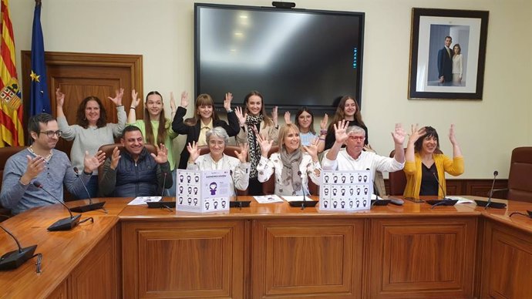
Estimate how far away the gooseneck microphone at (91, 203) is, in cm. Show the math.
Opposite edges: (75, 167), (75, 212)
Physical span parallel to the image plane ≈ 27.0 cm
Apparent span = 212 - 167 = 45 px
Focal length ≈ 350 px
Distance = focal length · physical span / apparent span = 350 · 27.0 / 45 = 210.0 cm
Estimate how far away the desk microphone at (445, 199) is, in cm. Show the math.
Opposite edges: (432, 173), (455, 203)
Physical span parallel to the image plane ≈ 26.6 cm
Apparent span = √((455 - 432)² + (203 - 173)²) = 38 px
Distance = focal length · physical span / apparent span = 350 · 26.6 / 38 = 245.0 cm
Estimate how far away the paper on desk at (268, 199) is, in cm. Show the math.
Opposite edges: (252, 196), (283, 201)
Physical span parallel to the image plane ≈ 22.0 cm
Apparent span = √((283 - 252)² + (201 - 196)²) = 31 px
Distance = focal length · physical span / apparent span = 350 · 22.0 / 31 = 248.4 cm
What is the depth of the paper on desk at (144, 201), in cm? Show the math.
Opposite edges: (129, 201), (161, 200)
Physical span parallel to the image plane ≈ 21.7 cm
Apparent span = √((161 - 129)² + (201 - 200)²) = 32 px
Distance = focal length · physical span / apparent span = 350 · 21.7 / 32 = 237.3 cm
